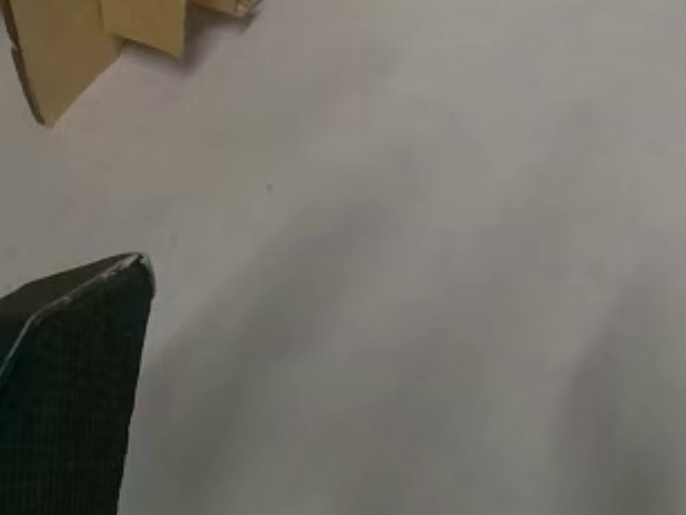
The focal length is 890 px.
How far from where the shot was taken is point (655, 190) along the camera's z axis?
0.192 m

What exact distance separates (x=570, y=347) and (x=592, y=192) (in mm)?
40

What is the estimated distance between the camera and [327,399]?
15.8cm

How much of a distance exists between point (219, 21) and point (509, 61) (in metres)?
0.070

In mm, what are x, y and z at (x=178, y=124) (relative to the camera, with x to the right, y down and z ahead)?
(-35, -29, 191)

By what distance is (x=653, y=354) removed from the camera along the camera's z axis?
16.7 cm

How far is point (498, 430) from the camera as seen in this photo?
0.157m

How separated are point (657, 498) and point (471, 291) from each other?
5.0 centimetres

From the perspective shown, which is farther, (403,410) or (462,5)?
(462,5)

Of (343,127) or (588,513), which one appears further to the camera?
(343,127)

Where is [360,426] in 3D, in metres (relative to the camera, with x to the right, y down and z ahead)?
(0.003, 0.029, 0.156)

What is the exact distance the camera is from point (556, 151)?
19.6 cm

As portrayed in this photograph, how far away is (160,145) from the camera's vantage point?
18.8 cm

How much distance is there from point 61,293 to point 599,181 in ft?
0.454

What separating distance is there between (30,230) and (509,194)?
0.097m

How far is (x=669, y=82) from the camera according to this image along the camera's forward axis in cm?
21.2

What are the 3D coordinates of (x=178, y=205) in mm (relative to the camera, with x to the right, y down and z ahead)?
(-33, -11, 179)

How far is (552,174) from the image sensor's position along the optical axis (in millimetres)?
192

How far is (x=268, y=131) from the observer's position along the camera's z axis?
192mm

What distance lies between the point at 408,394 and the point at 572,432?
0.098 ft

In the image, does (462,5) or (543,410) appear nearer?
(543,410)
